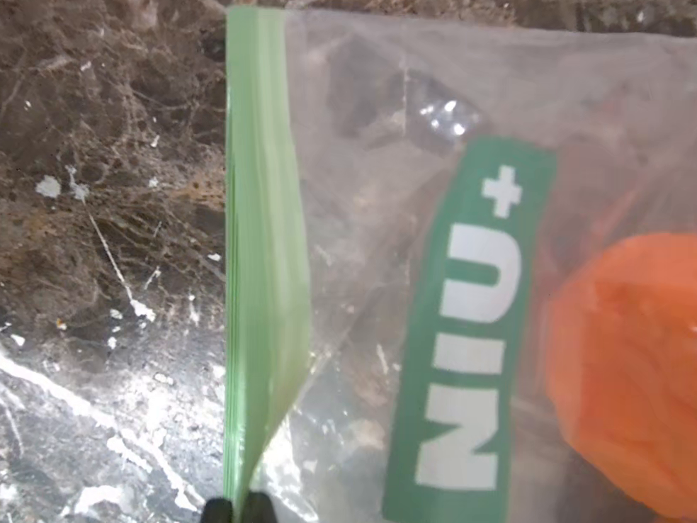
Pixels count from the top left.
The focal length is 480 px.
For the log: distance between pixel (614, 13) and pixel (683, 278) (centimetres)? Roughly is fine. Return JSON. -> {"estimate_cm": 8}
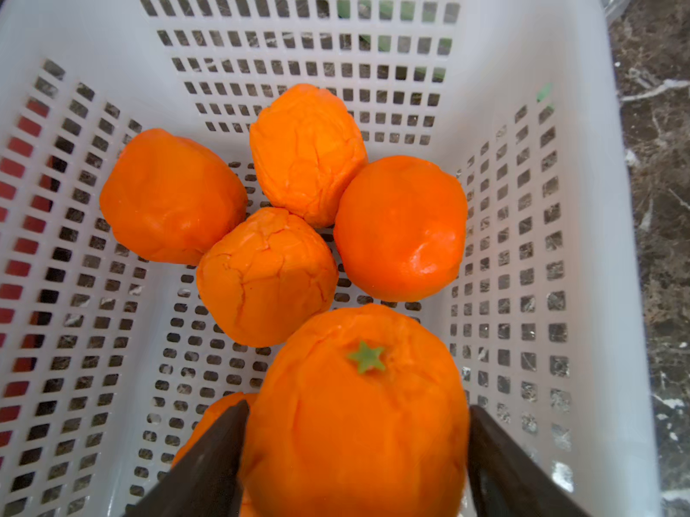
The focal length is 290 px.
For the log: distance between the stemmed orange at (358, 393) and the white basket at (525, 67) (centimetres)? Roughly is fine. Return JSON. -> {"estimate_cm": 16}
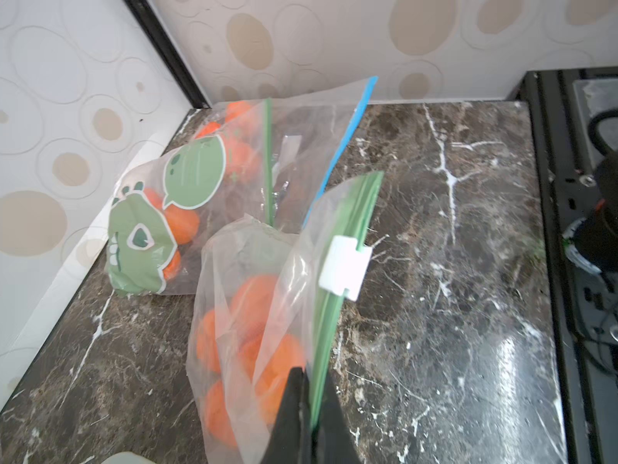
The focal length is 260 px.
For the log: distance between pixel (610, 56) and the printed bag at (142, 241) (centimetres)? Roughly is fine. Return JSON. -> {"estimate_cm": 76}
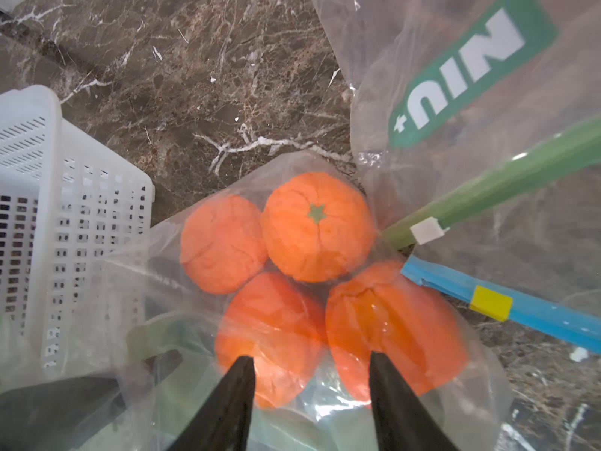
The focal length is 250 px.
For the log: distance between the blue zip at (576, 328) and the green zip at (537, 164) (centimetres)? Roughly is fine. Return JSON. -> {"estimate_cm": 7}
